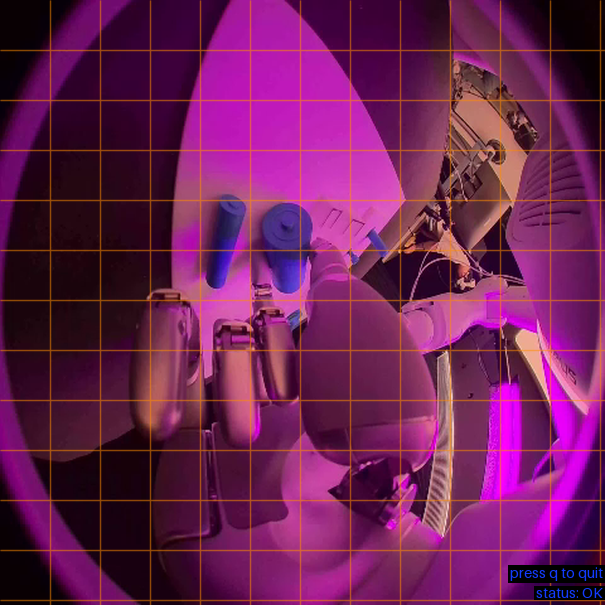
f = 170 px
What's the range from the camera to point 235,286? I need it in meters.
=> 0.148
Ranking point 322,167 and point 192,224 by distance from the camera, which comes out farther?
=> point 322,167
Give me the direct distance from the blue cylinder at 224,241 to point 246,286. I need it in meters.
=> 0.081
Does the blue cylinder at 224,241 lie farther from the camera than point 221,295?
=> nope
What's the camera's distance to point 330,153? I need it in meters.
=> 0.099
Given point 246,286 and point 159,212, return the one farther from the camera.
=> point 246,286
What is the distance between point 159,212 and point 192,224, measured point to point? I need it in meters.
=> 0.019
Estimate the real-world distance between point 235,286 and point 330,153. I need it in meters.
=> 0.118
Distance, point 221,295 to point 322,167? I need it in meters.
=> 0.118
